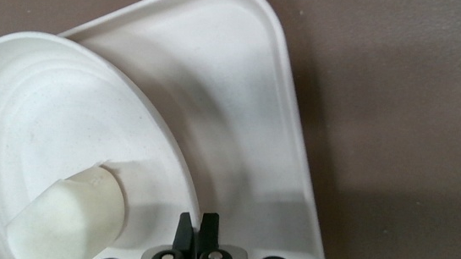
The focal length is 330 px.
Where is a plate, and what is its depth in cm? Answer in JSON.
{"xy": [42, 120], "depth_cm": 19.8}
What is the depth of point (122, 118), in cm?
17.3
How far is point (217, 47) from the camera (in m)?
0.150
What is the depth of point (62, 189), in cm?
16.2
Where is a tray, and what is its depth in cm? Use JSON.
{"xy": [236, 120], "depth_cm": 15.2}
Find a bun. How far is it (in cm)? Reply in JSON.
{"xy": [68, 222], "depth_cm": 15.9}
